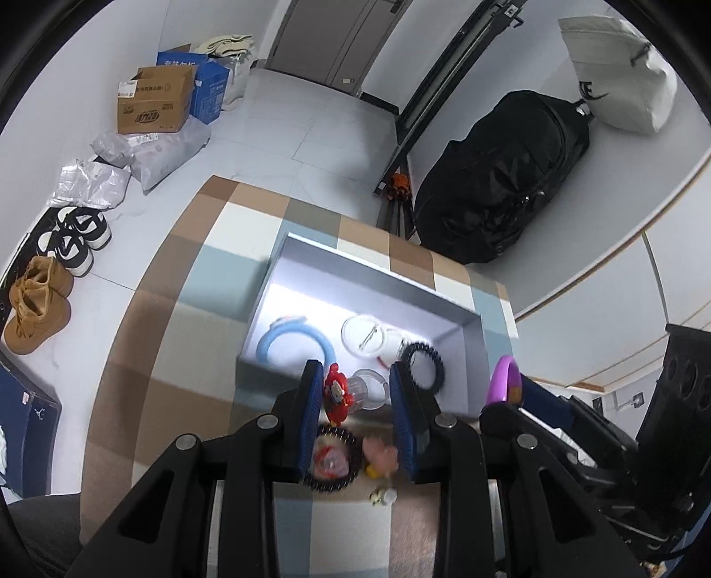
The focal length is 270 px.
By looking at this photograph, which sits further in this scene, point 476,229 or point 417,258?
point 476,229

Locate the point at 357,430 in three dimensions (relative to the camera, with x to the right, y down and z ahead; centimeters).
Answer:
(0.2, 9.4, 18.8)

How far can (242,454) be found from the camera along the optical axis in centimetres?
6.2

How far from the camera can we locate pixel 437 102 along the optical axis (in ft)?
2.273

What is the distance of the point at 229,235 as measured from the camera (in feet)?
0.732

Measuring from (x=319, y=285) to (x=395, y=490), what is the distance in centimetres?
17.0

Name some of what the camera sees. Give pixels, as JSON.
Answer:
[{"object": "clear red-capped charm", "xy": [353, 391]}]

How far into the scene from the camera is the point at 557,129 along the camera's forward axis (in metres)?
0.282

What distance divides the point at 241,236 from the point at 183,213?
6.5 cm

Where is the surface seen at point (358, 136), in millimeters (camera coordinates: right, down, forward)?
(24, -946, 1354)

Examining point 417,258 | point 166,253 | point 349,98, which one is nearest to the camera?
point 166,253

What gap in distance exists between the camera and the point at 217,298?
0.192 metres

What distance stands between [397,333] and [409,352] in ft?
0.075

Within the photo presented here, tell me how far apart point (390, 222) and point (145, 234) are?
2.672 feet

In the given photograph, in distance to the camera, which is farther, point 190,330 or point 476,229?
point 476,229

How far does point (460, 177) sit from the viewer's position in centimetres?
46.1

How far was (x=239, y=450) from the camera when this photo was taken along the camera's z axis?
0.063 meters

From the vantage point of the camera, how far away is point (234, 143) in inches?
35.63
